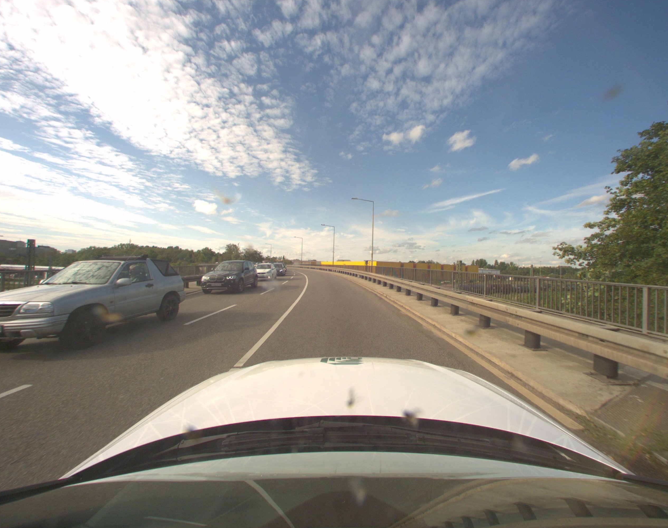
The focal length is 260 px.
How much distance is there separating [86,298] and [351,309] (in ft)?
20.6

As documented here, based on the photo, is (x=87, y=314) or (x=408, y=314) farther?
(x=408, y=314)

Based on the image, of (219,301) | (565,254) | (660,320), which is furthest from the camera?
(565,254)

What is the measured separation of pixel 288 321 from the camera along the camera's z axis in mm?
6627

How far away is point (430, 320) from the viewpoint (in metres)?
6.30

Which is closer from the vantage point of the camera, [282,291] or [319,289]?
[282,291]

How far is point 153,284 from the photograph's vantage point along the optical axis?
6419 millimetres

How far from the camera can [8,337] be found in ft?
15.8

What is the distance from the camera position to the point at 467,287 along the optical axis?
10968 millimetres

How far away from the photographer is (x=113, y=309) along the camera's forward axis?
5320 mm

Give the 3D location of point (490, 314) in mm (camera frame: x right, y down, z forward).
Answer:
(2965, 939, 4785)

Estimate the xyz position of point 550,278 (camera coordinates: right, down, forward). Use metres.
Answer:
(5.92, 0.39, 6.87)

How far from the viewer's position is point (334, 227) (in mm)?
50230

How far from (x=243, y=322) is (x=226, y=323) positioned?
0.41 m

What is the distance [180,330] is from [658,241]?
1160cm

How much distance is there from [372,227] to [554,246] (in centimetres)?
1952

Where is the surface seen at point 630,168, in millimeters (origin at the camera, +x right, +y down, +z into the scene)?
(9191, -2907, 7684)

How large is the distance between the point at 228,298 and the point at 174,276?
4.57m

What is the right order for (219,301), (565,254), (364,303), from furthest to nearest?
1. (565,254)
2. (219,301)
3. (364,303)

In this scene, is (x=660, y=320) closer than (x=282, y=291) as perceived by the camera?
Yes

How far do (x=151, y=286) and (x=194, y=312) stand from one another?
75.1 inches

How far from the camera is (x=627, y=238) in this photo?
6.66 metres

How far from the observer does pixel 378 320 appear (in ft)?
21.8
